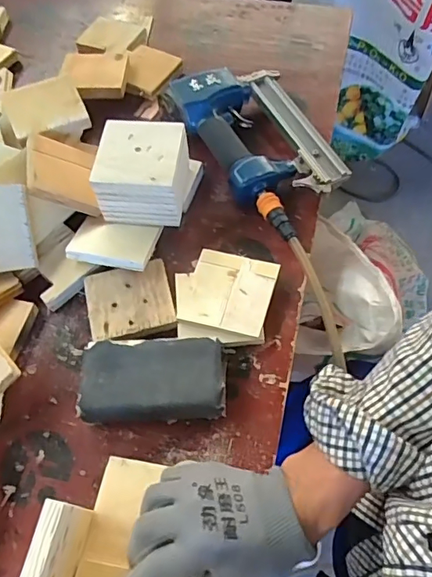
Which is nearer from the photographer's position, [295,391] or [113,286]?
[113,286]

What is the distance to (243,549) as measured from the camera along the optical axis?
35.2 centimetres

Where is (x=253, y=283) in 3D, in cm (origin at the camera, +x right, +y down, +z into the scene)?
(4.1, -0.5, 53.1)

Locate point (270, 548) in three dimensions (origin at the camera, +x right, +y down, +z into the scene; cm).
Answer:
(4.0, 19.0, 35.8)

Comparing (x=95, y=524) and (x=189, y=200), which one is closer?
(x=95, y=524)

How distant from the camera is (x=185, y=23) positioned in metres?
0.778

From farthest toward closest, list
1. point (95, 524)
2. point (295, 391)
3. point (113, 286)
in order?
point (295, 391)
point (113, 286)
point (95, 524)

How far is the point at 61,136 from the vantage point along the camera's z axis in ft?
1.979

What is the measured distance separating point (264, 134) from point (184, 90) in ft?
0.403

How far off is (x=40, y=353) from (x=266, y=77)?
456 mm

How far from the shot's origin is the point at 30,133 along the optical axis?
0.589 metres

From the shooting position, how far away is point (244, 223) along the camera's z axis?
599 millimetres

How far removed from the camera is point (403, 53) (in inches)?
41.85

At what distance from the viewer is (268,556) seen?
0.358 metres

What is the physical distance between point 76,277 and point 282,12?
55.4 cm

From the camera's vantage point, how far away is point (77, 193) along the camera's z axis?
56.9 centimetres

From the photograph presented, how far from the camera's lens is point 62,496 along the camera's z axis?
45.7cm

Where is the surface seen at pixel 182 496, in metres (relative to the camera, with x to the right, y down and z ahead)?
(-0.025, 0.160, 0.377)

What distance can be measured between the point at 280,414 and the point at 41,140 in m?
0.405

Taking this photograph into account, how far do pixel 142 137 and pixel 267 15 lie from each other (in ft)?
1.306

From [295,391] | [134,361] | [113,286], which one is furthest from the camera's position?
[295,391]

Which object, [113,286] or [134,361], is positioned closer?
[134,361]

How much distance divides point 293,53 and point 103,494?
65.2 centimetres
